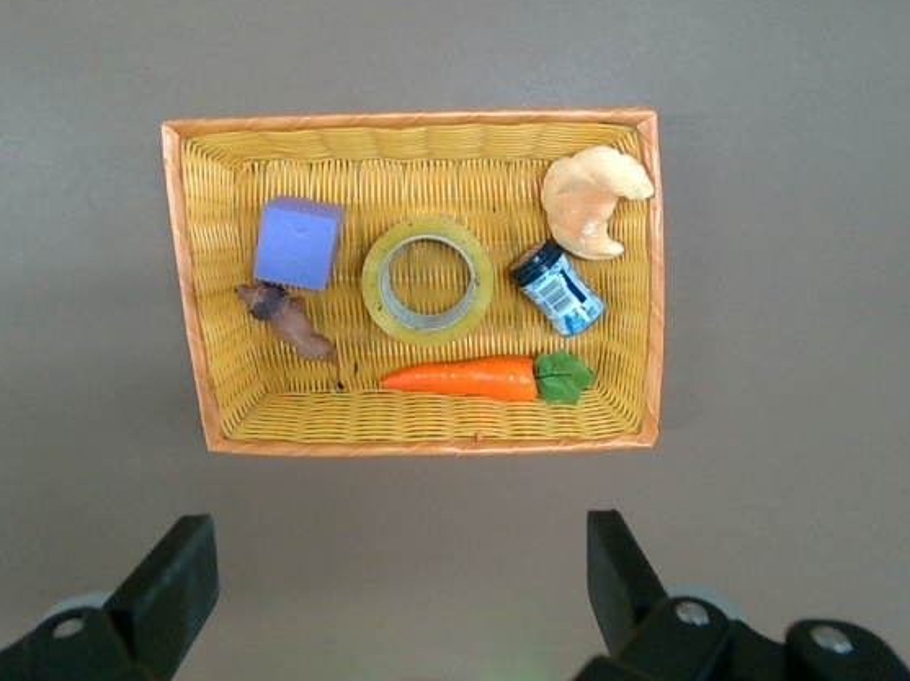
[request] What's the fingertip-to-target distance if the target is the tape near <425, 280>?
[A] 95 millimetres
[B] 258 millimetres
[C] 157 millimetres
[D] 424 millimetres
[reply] [D] 424 millimetres
